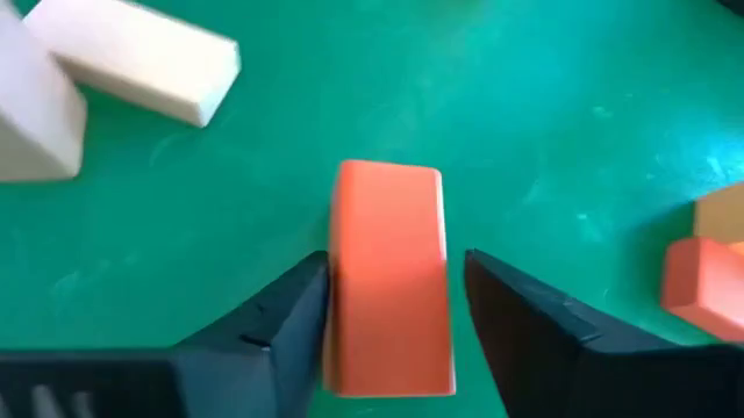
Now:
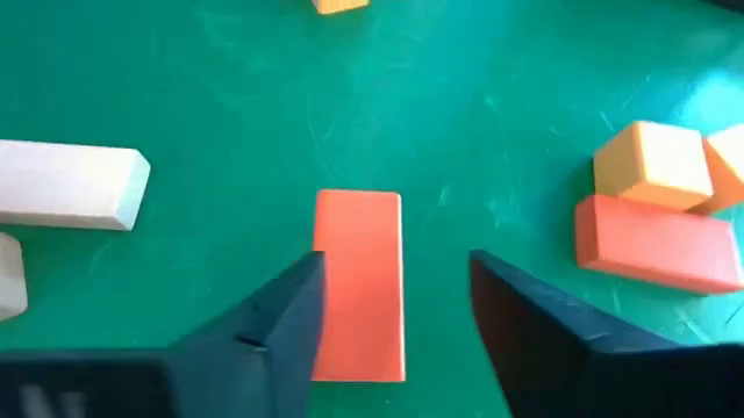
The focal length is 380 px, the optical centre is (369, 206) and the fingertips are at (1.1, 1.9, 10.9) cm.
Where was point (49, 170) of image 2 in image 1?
[138, 37]
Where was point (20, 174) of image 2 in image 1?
[101, 32]
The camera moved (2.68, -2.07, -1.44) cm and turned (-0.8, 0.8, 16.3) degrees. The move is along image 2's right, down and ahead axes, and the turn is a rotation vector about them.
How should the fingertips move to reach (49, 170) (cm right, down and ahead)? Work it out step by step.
Same point in image 1: (138, 37)
Lens distortion: small
Without the rotation = (138, 37) rotated by (0.8, -0.8, -16.3) degrees = (90, 103)
Parallax in y = 103 - 170 = -67 px
Pixels from centre = 103 - 206 = -103 px
Depth = (focal length * move down - pixels from centre * move ahead) / parallax = (380 * (-2.07) - (-103) * (-1.44)) / (-67) = (-786.6 - 148.32) / (-67) = -934.92 / (-67) = 14.0 cm
Right of the camera ~ -12.0 cm
Down from the camera ~ -1.4 cm
Offset = (right, down, depth) - fingertips = (-12.0, -1.4, 14.0) - (1.1, 1.9, 10.9) = (-13.1, -3.3, 3.1) cm
Between the fingers? no
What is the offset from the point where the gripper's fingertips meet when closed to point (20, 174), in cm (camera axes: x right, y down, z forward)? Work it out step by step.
Same point in image 1: (101, 32)
Lens distortion: small
Without the rotation = (101, 32) rotated by (0.8, -0.8, -16.3) degrees = (52, 108)
Parallax in y = 108 - 174 = -66 px
Pixels from centre = 108 - 206 = -98 px
Depth = (focal length * move down - pixels from centre * move ahead) / parallax = (380 * (-2.07) - (-98) * (-1.44)) / (-66) = (-786.6 - 141.12) / (-66) = -927.72 / (-66) = 14.1 cm
Right of the camera ~ -13.2 cm
Down from the camera ~ -1.2 cm
Offset = (right, down, depth) - fingertips = (-13.2, -1.2, 14.1) - (1.1, 1.9, 10.9) = (-14.3, -3.1, 3.2) cm
Between the fingers? no
